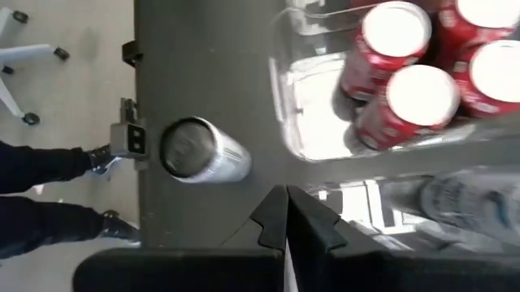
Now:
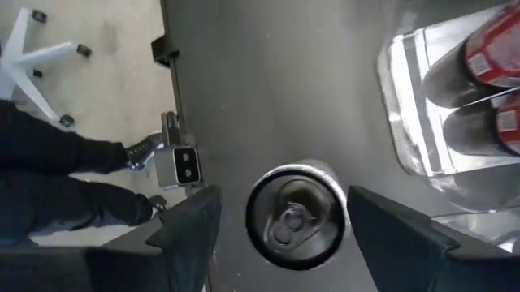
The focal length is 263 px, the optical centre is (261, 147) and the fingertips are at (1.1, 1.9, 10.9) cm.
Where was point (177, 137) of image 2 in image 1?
[131, 117]
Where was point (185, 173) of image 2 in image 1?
[134, 145]
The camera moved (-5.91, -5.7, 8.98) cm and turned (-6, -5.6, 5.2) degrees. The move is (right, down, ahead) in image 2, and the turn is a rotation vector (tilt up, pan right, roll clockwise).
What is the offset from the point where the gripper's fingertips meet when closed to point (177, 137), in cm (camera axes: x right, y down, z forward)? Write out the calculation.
Match in image 1: (131, 117)
Lens distortion: small
Without the rotation = (131, 117) rotated by (6, 5.6, -5.2) degrees = (157, 101)
Disparity in y = 101 − 137 = -36 px
Pixels from centre = 101 − 147 = -46 px
Depth = (focal length × move down − pixels from centre × move ahead) / disparity = (263 × (-5.7) − (-46) × 8.98) / (-36) = (-1499.1 − (-413.08)) / (-36) = -1086.02 / (-36) = 30.2 cm
Right of the camera = (x − centre x) × depth / focal length = (177 − 261) × 30.2 / 263 = -9.6 cm
Down from the camera = (y − centre y) × depth / focal length = (137 − 147) × 30.2 / 263 = -1.1 cm
Offset = (right, down, depth) − fingertips = (-9.6, -1.1, 30.2) − (1.1, 1.9, 10.9) = (-10.7, -3.0, 19.3) cm
Between the fingers? no
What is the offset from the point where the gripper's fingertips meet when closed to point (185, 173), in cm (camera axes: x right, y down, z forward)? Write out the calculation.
Match in image 1: (134, 145)
Lens distortion: small
Without the rotation = (134, 145) rotated by (6, 5.6, -5.2) degrees = (163, 128)
Disparity in y = 128 − 173 = -45 px
Pixels from centre = 128 − 147 = -19 px
Depth = (focal length × move down − pixels from centre × move ahead) / disparity = (263 × (-5.7) − (-19) × 8.98) / (-45) = (-1499.1 − (-170.62)) / (-45) = -1328.48 / (-45) = 29.5 cm
Right of the camera = (x − centre x) × depth / focal length = (185 − 261) × 29.5 / 263 = -8.5 cm
Down from the camera = (y − centre y) × depth / focal length = (173 − 147) × 29.5 / 263 = 2.9 cm
Offset = (right, down, depth) − fingertips = (-8.5, 2.9, 29.5) − (1.1, 1.9, 10.9) = (-9.6, 1.0, 18.6) cm
Between the fingers? no
